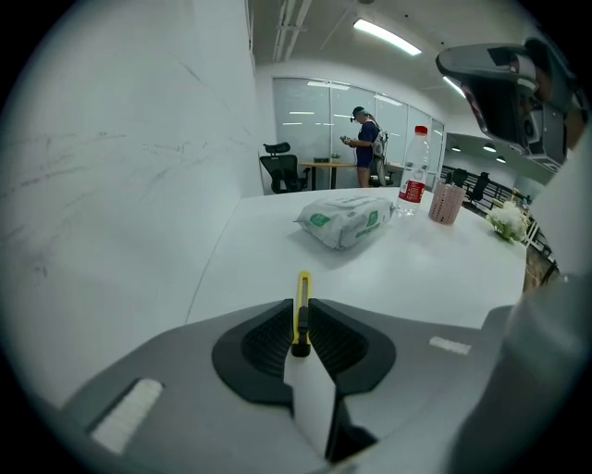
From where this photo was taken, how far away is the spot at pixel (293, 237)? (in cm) 24.9 cm
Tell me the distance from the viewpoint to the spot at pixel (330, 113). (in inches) 81.2 in
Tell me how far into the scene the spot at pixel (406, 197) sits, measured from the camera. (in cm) 29.1 cm
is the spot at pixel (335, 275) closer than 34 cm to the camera Yes
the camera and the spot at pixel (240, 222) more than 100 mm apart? Yes
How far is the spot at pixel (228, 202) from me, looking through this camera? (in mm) 334 mm
